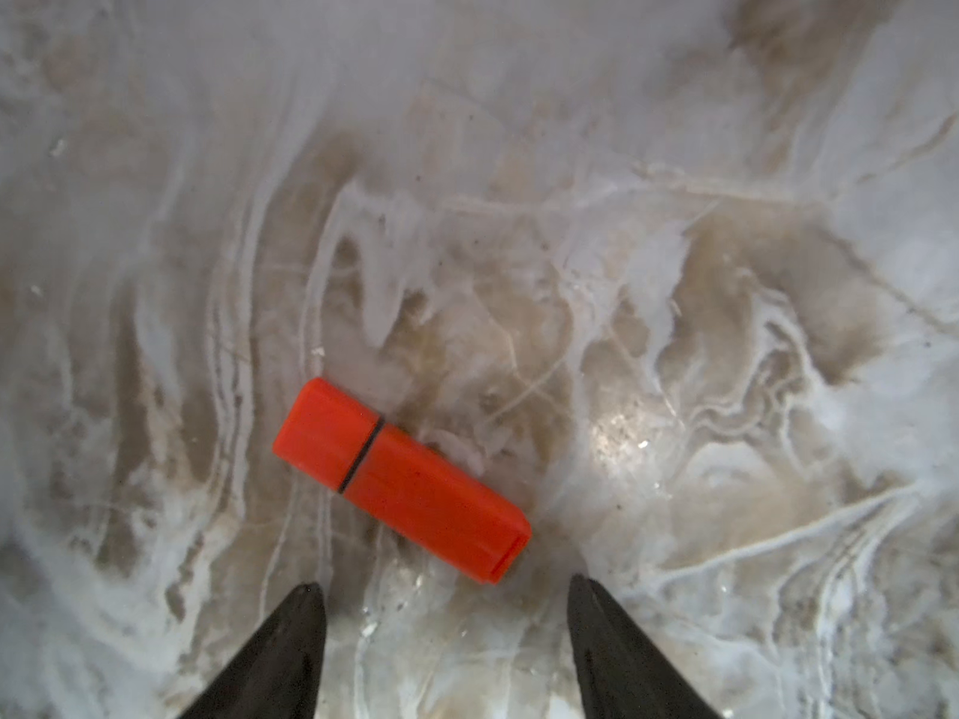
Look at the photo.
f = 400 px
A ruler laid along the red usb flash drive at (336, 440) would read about 5 centimeters.
